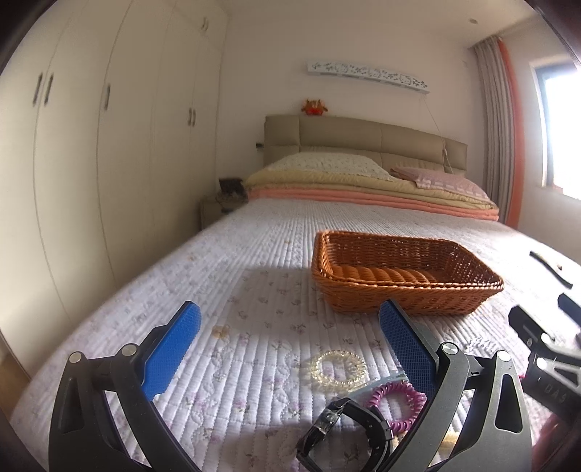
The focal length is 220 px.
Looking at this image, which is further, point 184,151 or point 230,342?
point 184,151

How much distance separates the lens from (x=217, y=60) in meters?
1.524

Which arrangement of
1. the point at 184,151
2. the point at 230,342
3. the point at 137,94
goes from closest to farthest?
the point at 230,342, the point at 137,94, the point at 184,151

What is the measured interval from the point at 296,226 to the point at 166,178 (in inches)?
42.82

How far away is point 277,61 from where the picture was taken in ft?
5.215

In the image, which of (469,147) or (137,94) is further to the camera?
(469,147)

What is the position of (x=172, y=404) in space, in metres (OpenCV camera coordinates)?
(-0.099, 0.137, 0.130)

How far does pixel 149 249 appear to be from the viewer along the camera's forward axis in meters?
1.146

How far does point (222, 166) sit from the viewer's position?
6.455 feet

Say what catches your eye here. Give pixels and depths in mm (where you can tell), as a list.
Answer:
- brown wicker basket (406, 276): 324 mm
- clear coil band (337, 367)
- purple coil band (394, 401)
- black watch (348, 428): 123 mm

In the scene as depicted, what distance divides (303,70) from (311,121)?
58.6 cm

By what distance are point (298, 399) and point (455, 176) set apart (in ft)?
5.681

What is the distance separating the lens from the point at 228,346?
208 millimetres

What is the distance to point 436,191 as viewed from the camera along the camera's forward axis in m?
1.131

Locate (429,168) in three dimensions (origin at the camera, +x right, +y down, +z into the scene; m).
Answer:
(1.183, -0.616, 1.580)

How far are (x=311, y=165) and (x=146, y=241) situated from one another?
105.7 centimetres

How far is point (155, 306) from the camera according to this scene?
25.5cm

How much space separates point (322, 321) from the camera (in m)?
0.257
